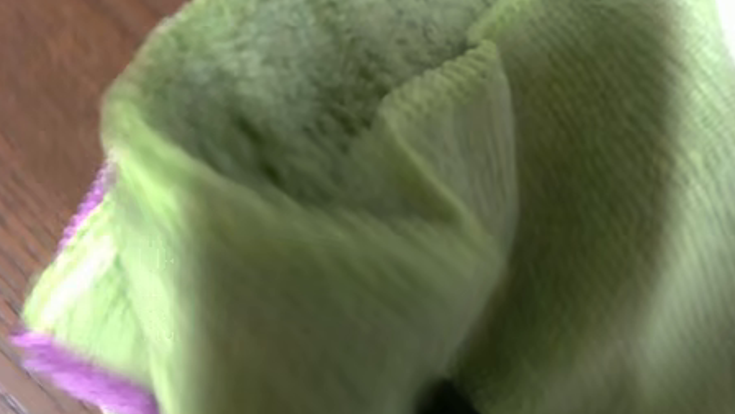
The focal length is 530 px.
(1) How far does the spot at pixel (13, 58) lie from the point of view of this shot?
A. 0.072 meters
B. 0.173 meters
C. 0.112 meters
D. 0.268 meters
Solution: B.
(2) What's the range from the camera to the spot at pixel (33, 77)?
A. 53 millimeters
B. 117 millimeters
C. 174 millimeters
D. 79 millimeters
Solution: C.
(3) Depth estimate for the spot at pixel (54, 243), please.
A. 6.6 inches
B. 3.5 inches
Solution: A.
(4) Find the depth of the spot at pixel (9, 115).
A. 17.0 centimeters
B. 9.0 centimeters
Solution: A.
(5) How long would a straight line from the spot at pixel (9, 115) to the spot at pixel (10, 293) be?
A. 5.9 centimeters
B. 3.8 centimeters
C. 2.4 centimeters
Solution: A.
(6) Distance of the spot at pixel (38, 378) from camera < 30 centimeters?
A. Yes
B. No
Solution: A.
